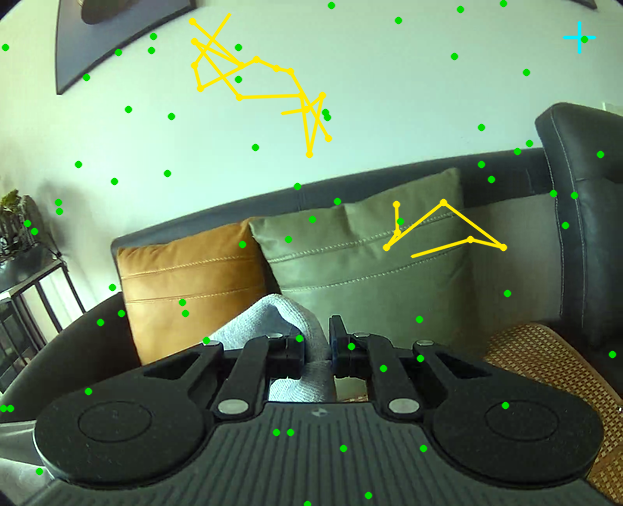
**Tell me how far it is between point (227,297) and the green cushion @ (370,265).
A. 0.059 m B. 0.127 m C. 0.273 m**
C. 0.273 m

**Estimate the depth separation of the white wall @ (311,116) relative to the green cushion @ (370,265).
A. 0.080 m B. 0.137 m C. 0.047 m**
B. 0.137 m

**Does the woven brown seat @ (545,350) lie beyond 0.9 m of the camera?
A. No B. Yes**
A. No

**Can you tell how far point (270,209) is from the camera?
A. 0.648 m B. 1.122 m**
A. 0.648 m

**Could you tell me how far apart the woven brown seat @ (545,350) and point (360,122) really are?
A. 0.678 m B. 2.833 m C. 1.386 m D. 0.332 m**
A. 0.678 m

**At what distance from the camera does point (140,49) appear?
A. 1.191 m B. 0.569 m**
B. 0.569 m

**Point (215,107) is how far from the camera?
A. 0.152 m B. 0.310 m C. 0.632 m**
C. 0.632 m

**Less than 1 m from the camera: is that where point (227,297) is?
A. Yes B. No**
A. Yes

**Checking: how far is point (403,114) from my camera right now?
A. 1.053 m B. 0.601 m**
B. 0.601 m

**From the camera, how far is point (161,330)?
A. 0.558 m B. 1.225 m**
A. 0.558 m

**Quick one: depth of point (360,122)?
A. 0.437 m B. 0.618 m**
B. 0.618 m

